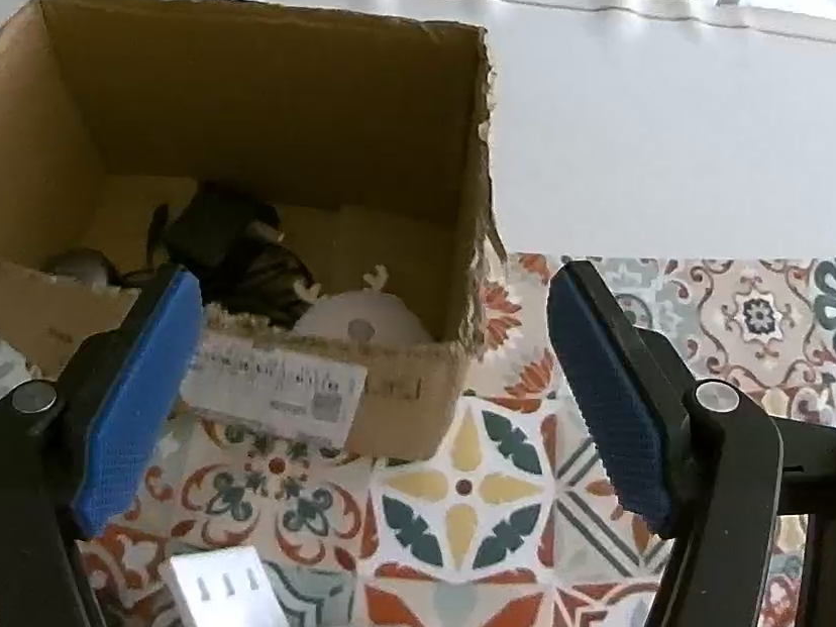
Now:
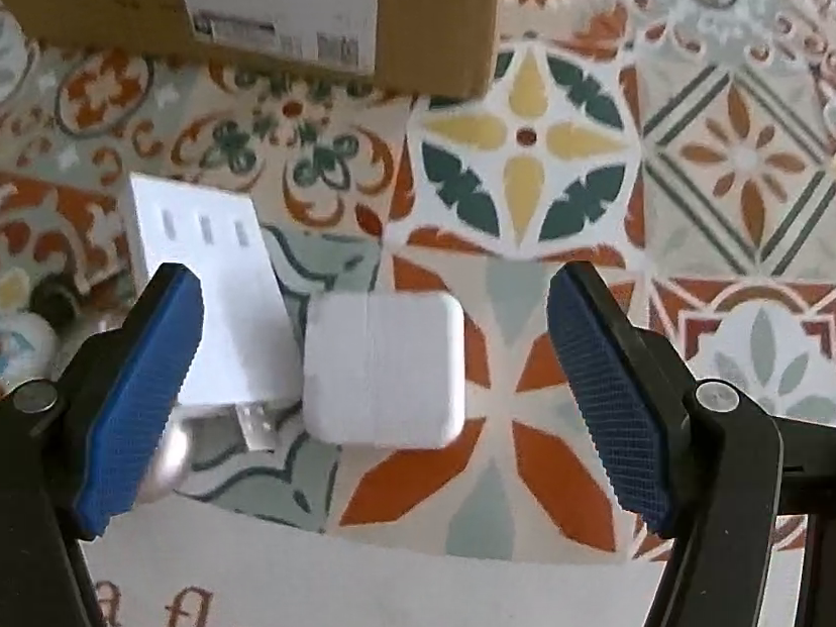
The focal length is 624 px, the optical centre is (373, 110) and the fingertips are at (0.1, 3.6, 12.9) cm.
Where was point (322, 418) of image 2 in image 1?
out of view
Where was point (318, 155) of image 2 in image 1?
[301, 507]
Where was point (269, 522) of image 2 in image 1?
out of view
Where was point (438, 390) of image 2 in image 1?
out of view
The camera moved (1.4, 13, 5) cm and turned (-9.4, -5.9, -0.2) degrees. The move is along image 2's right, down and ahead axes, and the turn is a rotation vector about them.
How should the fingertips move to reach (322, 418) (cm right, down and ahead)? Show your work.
In image 1: out of view, so can't triangulate
Depth by eye ≈ 15.3 cm
Right of the camera ≈ -1.4 cm
Down from the camera ≈ 8.3 cm
From the fingertips = (right, down, depth) - fingertips = (-1.4, 8.3, 15.3) - (0.1, 3.6, 12.9) = (-1.5, 4.7, 2.4) cm
Is that point where the fingertips would close? no
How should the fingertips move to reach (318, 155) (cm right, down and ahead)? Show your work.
In image 1: (301, 507)
Lens distortion: too large to triangulate
Depth by eye ≈ 23.6 cm
Right of the camera = (x - centre x) · depth / focal length = (318 - 373) · 23.6 / 624 = -2.1 cm
Down from the camera = (y - centre y) · depth / focal length = (155 - 110) · 23.6 / 624 = 1.7 cm
From the fingertips = (right, down, depth) - fingertips = (-2.1, 1.7, 23.6) - (0.1, 3.6, 12.9) = (-2.2, -1.9, 10.7) cm
Is that point where the fingertips would close? no
